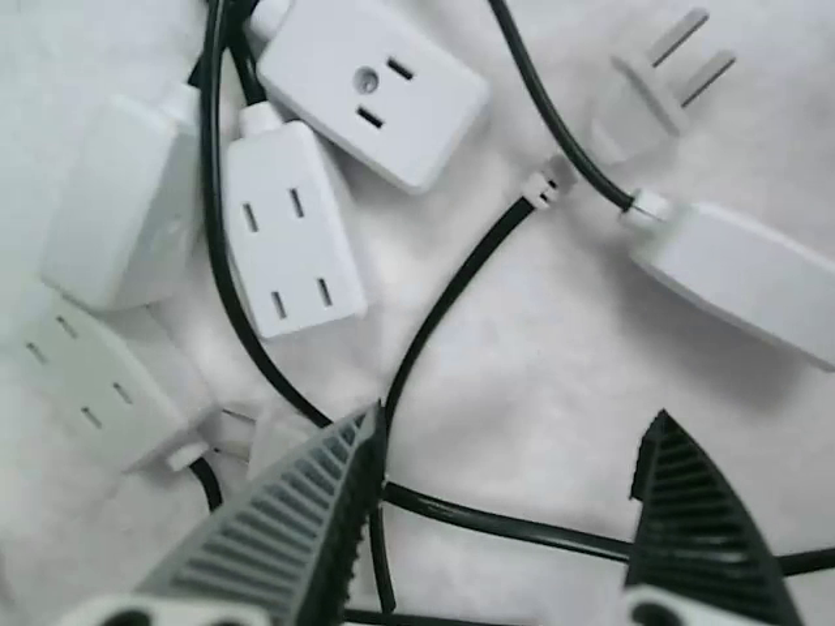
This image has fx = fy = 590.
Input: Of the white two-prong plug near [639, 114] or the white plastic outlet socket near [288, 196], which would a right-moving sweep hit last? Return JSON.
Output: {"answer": "the white two-prong plug"}
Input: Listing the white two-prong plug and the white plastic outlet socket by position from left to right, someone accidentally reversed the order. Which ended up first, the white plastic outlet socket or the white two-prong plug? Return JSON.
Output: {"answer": "the white two-prong plug"}
